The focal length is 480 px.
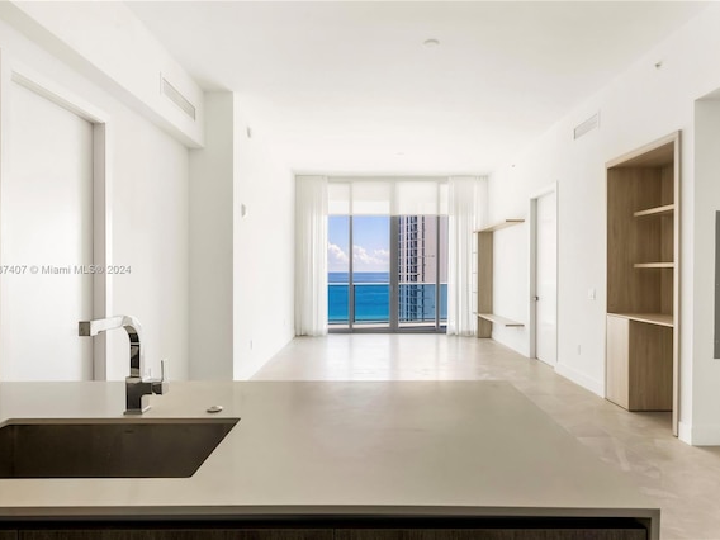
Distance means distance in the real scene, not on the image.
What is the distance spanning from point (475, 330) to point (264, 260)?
4489 mm

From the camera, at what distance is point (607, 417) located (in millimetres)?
4030

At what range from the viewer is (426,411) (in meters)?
1.40

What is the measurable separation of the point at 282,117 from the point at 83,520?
18.0 feet

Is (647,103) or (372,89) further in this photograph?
(372,89)

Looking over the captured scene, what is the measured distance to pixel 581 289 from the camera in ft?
16.9

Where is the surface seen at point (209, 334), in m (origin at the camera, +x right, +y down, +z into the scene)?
(-1.53, 0.65, 4.98)

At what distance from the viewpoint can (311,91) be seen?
196 inches

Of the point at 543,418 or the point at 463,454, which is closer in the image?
the point at 463,454

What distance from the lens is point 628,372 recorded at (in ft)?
13.7

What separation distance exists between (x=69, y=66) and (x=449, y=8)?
2.48 m

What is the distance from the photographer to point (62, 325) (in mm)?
3032

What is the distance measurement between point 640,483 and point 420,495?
8.51ft

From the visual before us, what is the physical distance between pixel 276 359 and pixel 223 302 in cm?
219

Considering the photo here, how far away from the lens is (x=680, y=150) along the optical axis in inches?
139

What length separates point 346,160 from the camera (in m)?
8.06

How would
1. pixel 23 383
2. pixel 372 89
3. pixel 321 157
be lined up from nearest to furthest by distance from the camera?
pixel 23 383 → pixel 372 89 → pixel 321 157

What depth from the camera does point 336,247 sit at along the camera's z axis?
10.8 m

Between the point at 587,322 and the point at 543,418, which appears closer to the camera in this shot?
the point at 543,418

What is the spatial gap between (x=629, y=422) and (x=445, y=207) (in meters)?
5.98

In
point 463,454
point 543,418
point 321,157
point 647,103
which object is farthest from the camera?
point 321,157

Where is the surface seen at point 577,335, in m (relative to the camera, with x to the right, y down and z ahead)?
(2.41, 0.72, 5.29)

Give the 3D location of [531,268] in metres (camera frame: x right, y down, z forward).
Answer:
(2.45, -0.03, 6.83)
